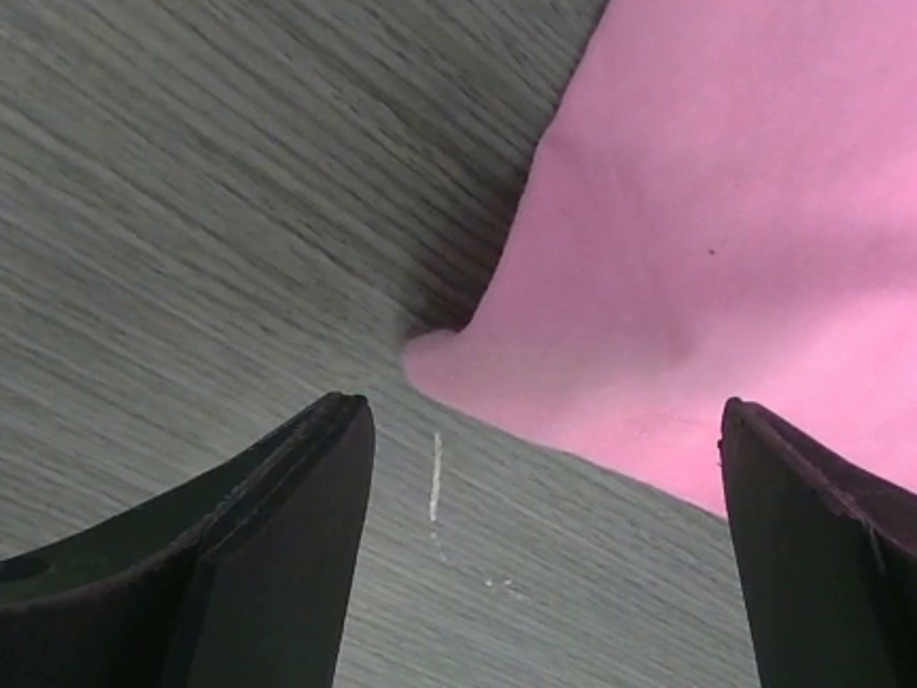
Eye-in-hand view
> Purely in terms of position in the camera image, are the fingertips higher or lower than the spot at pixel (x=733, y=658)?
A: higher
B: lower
A
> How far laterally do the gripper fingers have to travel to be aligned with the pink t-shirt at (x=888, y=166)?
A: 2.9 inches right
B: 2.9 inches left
A
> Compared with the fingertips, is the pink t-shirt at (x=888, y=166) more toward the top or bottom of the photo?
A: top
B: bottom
A
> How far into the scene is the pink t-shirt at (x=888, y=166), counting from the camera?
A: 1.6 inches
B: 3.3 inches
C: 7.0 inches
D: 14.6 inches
C
